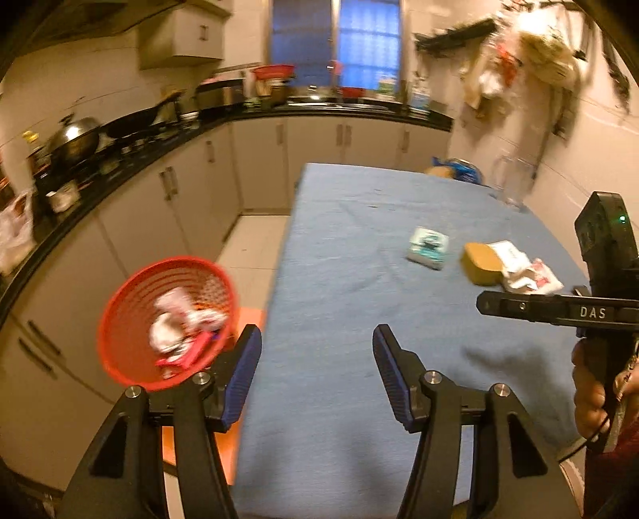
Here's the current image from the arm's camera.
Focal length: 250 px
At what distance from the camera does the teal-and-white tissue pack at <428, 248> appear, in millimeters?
339mm
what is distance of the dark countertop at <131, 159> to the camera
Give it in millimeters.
635mm
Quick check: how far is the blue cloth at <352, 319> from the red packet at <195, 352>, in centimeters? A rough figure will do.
22cm
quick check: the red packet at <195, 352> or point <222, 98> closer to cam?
the red packet at <195, 352>
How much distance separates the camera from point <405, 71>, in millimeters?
1421mm
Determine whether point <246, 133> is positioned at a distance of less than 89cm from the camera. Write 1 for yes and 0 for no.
0
